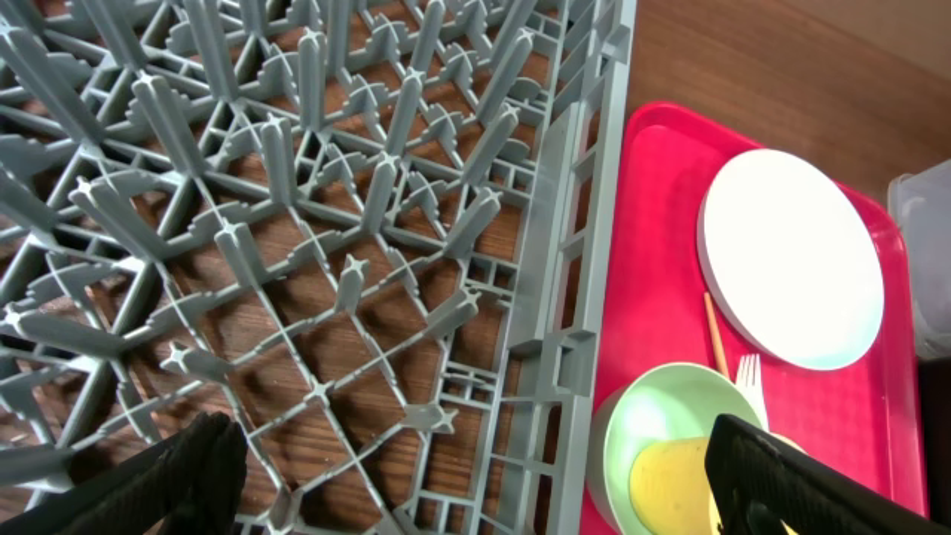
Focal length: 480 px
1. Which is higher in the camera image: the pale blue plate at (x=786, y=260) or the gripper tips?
The pale blue plate at (x=786, y=260) is higher in the camera image.
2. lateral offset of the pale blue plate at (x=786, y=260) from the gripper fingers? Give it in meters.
My estimate is 0.260 meters to the right.
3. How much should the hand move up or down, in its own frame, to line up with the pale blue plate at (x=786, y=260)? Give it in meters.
Move 0.098 meters down.
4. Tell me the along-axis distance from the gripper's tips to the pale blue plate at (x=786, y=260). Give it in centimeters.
Looks like 29.3 centimeters.
